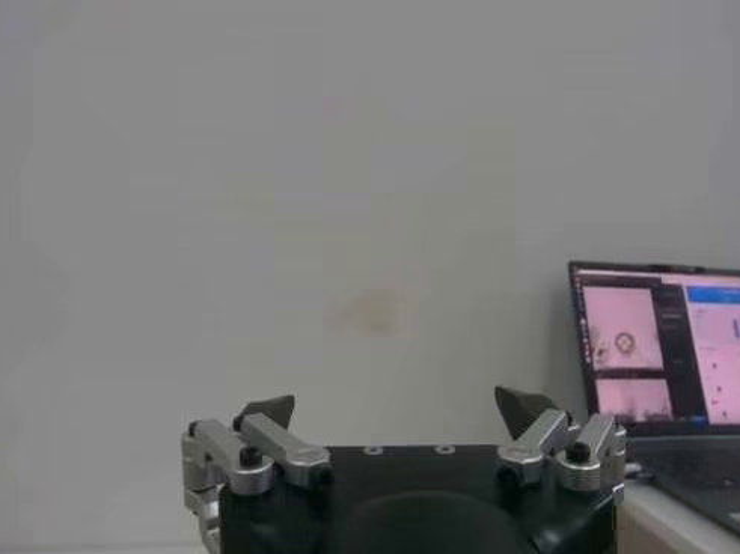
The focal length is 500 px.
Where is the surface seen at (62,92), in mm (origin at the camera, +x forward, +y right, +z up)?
(660, -408, 244)

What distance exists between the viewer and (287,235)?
70.5 centimetres

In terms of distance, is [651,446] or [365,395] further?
[365,395]

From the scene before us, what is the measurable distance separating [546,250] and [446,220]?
0.166 metres

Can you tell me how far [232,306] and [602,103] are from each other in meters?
0.649

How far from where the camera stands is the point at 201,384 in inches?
26.85

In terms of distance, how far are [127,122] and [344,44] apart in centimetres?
32.1

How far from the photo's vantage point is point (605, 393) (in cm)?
65.8

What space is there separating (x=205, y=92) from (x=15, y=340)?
1.360ft

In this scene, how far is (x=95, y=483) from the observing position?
2.146ft

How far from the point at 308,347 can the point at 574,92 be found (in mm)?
569

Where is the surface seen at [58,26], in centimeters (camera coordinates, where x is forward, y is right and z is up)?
(66.0, -41.3, 33.1)

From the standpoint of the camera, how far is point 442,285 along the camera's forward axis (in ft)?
2.424

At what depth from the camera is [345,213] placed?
0.719 m

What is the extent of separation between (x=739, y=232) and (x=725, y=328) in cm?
20.3

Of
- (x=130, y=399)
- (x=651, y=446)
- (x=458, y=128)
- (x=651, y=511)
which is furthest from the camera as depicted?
(x=458, y=128)

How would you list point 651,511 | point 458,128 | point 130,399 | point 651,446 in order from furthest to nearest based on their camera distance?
point 458,128, point 130,399, point 651,446, point 651,511

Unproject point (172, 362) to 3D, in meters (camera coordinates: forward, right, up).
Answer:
(0.677, -0.270, -0.116)

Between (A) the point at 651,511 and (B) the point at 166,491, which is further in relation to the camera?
(B) the point at 166,491

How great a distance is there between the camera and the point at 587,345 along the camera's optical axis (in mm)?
684

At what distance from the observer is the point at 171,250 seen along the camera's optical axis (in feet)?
2.232

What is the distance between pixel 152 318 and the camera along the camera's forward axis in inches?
26.54

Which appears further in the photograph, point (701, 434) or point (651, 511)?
point (701, 434)
